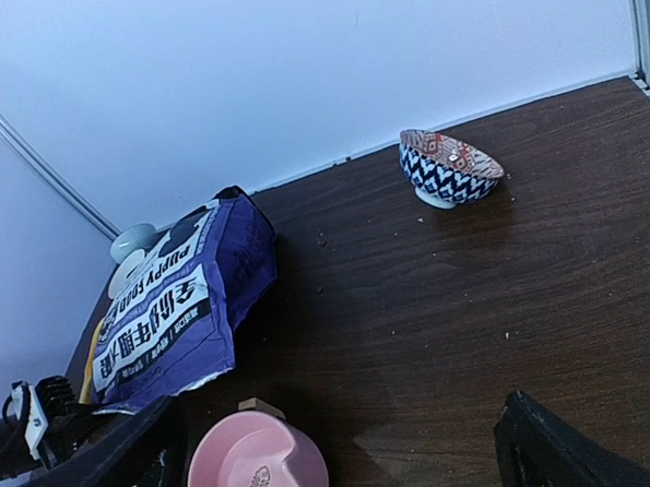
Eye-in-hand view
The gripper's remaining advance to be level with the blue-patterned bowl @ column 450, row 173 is 25 cm.
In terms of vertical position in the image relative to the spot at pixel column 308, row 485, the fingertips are further up.
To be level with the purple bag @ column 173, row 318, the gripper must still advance 19 cm.
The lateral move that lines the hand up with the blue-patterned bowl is 10 cm to the right.
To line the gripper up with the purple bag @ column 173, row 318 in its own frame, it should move 15 cm to the left and 12 cm down.
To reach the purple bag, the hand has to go left.
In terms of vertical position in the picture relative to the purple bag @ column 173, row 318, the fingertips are further down.
